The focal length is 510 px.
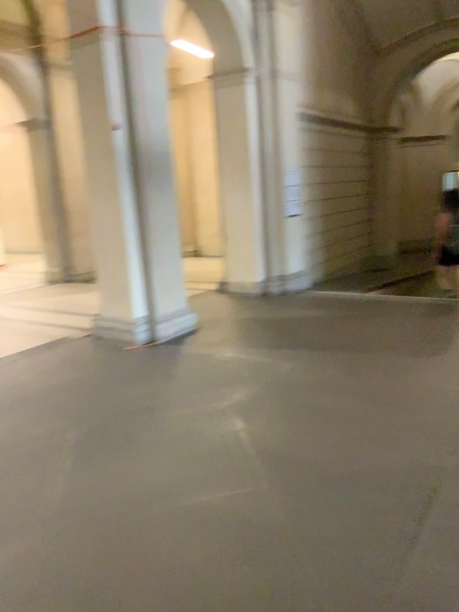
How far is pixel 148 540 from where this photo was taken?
2.37m

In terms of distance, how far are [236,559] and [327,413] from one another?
1547 millimetres

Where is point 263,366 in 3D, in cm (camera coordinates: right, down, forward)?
(31, 60, 461)

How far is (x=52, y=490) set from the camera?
2855 mm

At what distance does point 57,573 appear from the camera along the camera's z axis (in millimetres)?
2199

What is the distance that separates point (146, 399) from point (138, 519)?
1.55 metres

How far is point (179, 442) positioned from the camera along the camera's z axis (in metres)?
3.31

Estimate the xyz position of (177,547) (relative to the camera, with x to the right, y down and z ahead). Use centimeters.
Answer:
(-23, 113, 231)

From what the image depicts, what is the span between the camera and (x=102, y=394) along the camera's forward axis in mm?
4203

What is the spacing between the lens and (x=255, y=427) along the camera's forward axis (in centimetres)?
343

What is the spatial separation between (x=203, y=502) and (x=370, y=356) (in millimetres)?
2538

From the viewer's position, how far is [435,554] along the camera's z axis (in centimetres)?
215

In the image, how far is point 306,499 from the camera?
8.51 ft

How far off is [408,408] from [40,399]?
2.89 m

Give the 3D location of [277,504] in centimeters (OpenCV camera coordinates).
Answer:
(25, 104, 257)

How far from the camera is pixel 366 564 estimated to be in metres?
2.13
